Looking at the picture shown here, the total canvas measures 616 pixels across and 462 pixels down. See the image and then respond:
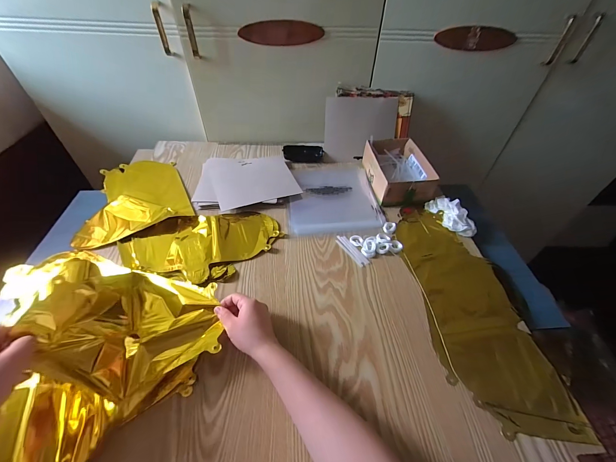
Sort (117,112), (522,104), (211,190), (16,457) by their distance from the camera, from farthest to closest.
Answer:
(117,112)
(522,104)
(211,190)
(16,457)

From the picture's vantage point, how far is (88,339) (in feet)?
1.182

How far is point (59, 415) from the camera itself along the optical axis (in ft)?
1.141

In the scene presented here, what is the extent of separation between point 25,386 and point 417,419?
508 mm

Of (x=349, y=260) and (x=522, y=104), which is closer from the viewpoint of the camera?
(x=349, y=260)

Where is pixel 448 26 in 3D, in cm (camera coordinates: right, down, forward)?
(33.6, -49.1, 66.7)

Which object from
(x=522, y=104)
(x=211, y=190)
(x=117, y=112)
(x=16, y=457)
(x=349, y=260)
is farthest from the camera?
(x=117, y=112)

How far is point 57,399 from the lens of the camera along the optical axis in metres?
0.354

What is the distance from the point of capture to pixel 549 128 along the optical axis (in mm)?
779

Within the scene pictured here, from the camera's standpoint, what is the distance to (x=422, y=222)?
0.626m

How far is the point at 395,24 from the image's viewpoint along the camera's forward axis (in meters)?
0.731

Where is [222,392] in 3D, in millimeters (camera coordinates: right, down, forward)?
(-119, 226, 387)

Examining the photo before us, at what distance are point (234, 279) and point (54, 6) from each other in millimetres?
1456

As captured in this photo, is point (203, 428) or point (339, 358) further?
point (339, 358)

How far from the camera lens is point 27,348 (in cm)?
29.7

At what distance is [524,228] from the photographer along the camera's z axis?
3.665 feet

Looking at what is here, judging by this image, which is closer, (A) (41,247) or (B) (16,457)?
(B) (16,457)

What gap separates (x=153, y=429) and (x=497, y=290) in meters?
0.601

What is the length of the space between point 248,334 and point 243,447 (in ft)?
0.435

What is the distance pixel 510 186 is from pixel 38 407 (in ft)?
4.293

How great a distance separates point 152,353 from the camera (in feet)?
1.325

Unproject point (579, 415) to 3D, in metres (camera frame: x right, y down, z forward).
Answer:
(0.383, 0.260, 0.392)

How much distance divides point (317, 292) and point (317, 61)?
0.655 metres
